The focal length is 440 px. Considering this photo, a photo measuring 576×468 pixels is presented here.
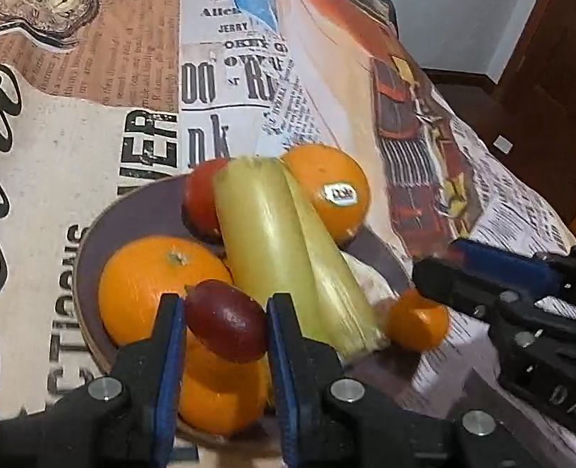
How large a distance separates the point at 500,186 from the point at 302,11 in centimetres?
29.3

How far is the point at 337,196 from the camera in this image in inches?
9.85

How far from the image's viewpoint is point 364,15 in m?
0.50

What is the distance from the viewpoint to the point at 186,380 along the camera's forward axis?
151mm

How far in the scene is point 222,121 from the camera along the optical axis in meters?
0.34

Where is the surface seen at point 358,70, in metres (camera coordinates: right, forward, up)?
(0.075, 0.415, 0.163)

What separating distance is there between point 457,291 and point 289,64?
1.033ft

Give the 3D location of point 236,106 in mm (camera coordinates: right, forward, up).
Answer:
(-43, 354, 107)

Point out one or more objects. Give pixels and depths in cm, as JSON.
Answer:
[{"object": "brown plate", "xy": [116, 229], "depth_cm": 23.0}, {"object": "small dark red fruit", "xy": [226, 330], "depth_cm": 11.1}]

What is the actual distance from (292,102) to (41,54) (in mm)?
230

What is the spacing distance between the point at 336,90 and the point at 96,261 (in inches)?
11.02

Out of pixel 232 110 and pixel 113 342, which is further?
pixel 232 110

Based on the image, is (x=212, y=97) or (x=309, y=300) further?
(x=212, y=97)

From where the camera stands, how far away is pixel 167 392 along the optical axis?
82 millimetres

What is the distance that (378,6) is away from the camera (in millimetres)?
598

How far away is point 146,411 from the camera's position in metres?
0.07

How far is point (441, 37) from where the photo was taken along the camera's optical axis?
172.2 centimetres

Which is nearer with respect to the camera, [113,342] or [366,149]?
[113,342]
